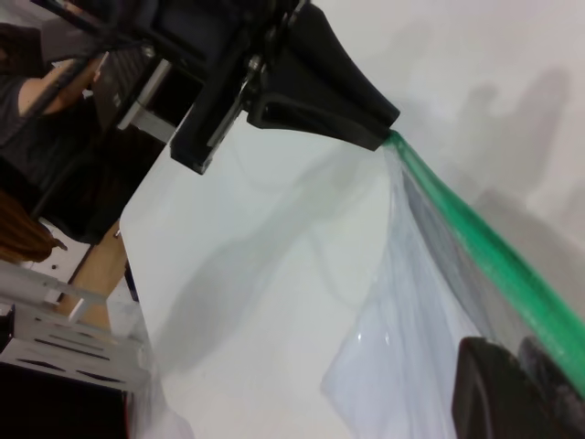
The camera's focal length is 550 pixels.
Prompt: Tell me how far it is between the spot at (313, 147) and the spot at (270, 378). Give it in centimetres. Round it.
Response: Around 23 cm.

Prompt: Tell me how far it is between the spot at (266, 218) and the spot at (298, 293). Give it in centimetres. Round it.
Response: Around 11 cm.

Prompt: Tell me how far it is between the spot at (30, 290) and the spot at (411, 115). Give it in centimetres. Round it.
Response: Around 136 cm.

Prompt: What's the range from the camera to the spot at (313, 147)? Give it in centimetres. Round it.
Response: Around 56 cm.

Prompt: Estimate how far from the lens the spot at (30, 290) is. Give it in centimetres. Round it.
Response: Around 153 cm.

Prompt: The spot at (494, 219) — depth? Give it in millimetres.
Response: Around 370 mm.

